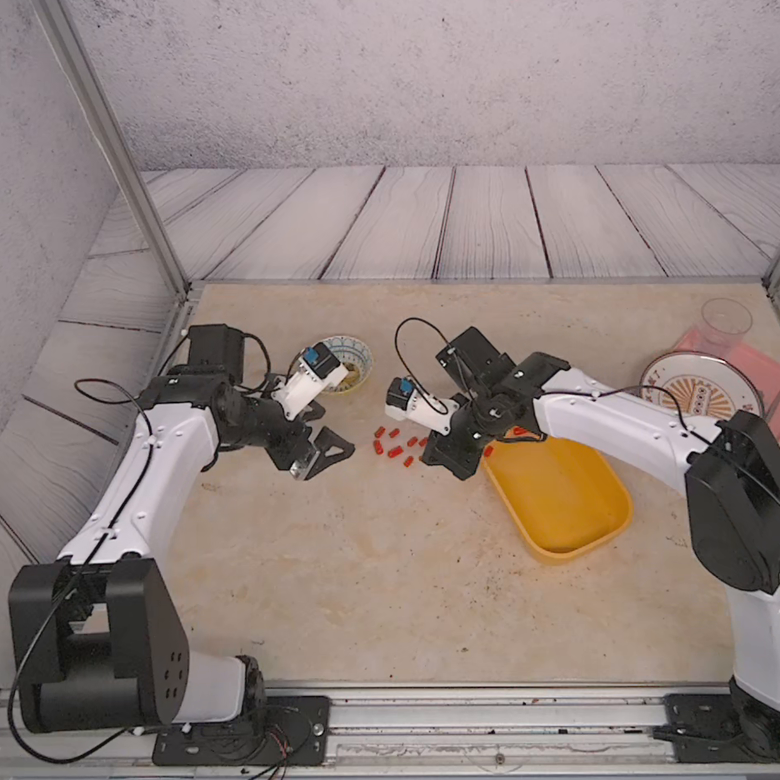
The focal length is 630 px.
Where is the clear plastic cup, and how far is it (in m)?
(727, 323), 1.103 m
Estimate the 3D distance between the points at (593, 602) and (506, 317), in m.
0.51
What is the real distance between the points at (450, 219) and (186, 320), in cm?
54.4
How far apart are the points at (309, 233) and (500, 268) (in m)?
0.38
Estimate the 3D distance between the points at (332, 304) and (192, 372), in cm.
55.1
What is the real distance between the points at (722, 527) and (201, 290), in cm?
104.9
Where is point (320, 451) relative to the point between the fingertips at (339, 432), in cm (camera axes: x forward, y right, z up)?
-9.7, -0.6, -0.5
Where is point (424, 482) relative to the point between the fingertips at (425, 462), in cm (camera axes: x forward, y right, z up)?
8.7, -0.4, -4.9
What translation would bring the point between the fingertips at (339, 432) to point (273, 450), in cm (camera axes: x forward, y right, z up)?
-7.9, -6.6, -0.8
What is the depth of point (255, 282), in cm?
125.8
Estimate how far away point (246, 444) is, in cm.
71.8
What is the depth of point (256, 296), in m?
1.23
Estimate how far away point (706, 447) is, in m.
0.53
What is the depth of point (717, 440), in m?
0.54
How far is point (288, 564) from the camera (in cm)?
88.8
